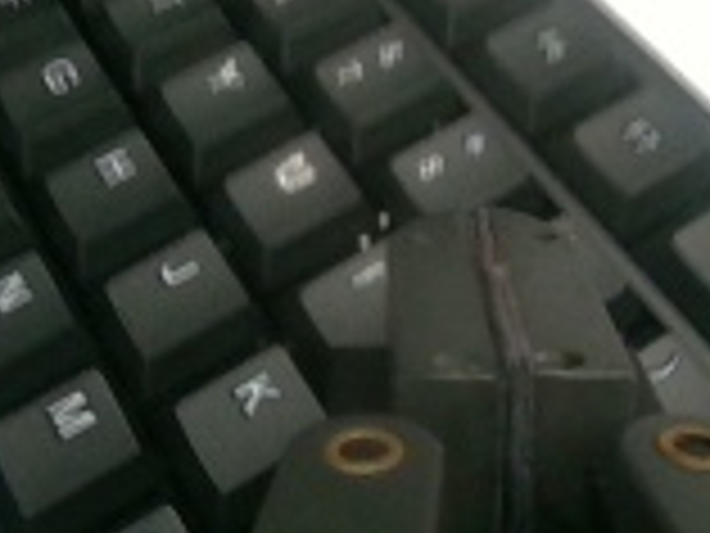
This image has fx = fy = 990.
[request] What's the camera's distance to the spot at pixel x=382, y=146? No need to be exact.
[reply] Around 130 mm.
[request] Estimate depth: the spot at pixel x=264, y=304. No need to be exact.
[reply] Around 121 mm.
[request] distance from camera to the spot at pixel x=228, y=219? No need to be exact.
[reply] Around 125 mm.
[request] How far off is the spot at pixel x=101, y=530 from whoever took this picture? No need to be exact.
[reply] Around 107 mm.
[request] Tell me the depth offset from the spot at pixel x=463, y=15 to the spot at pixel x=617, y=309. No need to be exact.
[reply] Around -24 mm.
